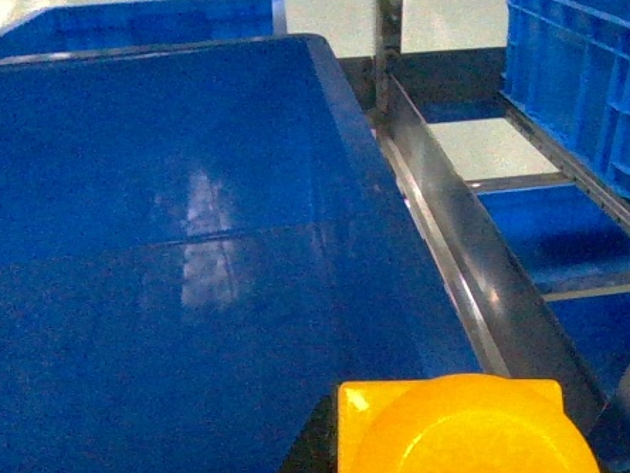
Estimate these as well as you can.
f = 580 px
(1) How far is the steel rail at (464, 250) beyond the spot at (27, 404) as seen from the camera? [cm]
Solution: About 14.3 cm
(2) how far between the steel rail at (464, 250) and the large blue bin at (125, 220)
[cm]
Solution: About 30.6 cm
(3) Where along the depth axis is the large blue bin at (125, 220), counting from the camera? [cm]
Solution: About 51.4 cm
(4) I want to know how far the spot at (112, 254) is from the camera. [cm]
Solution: About 51.8 cm
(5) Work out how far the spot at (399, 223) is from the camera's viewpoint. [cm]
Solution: About 24.0 cm
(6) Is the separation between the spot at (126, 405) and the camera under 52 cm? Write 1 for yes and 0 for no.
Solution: 1
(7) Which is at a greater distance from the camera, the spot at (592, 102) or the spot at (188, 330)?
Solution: The spot at (592, 102)
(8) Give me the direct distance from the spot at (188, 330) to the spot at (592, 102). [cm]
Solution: About 49.9 cm
